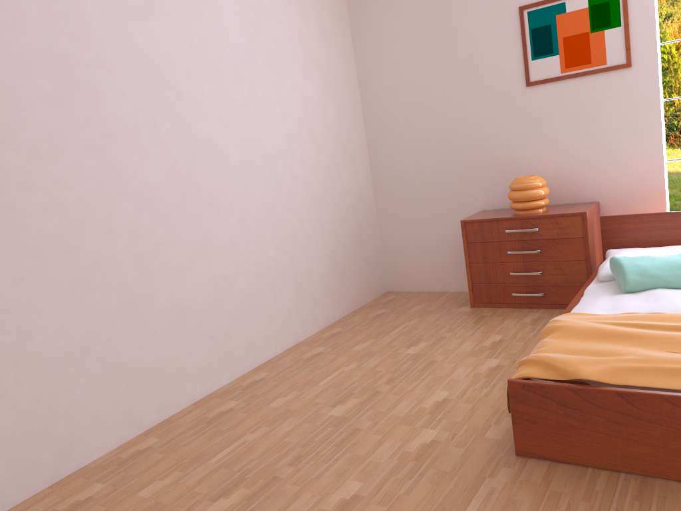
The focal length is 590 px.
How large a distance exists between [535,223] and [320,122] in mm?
1646

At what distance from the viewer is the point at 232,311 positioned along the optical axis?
343 centimetres

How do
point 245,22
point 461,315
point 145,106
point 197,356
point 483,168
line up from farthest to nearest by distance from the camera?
point 483,168 → point 461,315 → point 245,22 → point 197,356 → point 145,106

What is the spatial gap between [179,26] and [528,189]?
91.5 inches

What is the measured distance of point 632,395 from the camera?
1.91 m

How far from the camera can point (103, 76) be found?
9.11 ft

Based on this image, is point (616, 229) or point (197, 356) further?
point (616, 229)

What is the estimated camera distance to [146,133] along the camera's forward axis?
2970mm

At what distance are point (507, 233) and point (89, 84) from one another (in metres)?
2.61

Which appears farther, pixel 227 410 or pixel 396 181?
pixel 396 181

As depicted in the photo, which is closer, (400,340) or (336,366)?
(336,366)

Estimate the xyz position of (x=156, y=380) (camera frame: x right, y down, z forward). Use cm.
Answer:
(-93, 63, 297)

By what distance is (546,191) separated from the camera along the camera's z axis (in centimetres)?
384

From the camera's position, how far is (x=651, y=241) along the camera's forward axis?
3565mm

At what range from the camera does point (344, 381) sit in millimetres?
3146

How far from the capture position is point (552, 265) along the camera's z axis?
12.3 ft

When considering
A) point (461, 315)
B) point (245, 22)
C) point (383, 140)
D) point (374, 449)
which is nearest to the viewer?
point (374, 449)

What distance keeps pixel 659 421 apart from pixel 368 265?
2.97 meters

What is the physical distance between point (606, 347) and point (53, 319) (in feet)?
7.42

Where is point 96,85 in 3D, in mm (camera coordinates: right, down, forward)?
(-1136, -790, 2741)

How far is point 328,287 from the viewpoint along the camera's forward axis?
4.24 metres

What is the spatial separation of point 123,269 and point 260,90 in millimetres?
1502

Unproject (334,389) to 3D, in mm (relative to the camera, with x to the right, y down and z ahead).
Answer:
(-29, 695, 3057)
